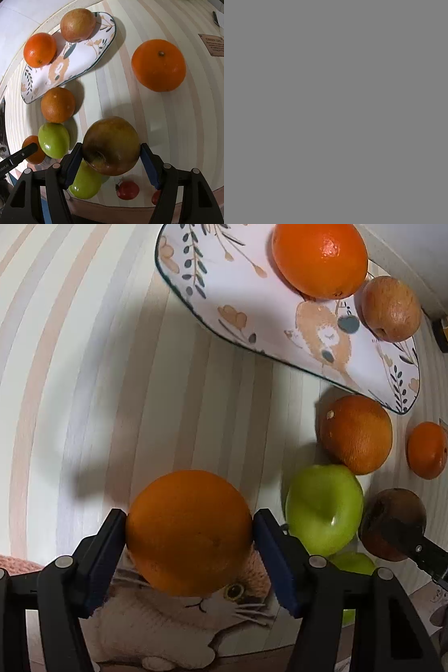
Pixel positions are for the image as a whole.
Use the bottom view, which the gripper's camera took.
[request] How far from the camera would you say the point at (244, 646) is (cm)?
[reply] ~16.2cm.
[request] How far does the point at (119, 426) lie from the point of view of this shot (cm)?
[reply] ~13.4cm.
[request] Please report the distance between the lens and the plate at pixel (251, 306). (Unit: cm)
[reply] ~15.6cm.
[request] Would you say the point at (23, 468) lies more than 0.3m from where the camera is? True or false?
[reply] False.
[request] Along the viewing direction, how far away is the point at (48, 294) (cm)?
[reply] ~11.5cm.
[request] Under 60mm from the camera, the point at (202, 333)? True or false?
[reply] False.
